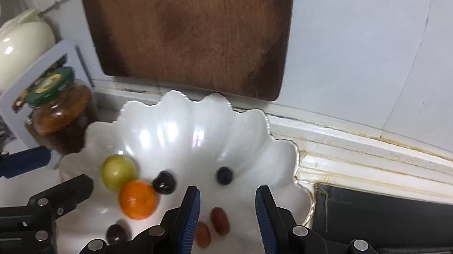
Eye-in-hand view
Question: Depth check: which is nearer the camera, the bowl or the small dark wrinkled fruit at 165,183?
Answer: the small dark wrinkled fruit

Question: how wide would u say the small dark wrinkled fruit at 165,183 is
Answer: about 2.7 cm

